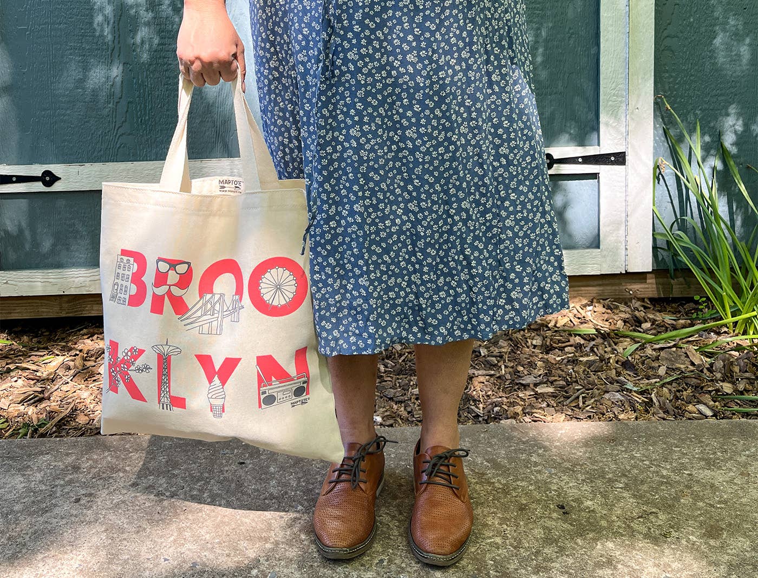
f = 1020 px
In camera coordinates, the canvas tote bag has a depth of 1.56 meters.
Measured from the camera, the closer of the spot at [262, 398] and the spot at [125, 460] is the spot at [262, 398].
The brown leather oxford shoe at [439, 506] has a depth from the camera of 1.64 meters.
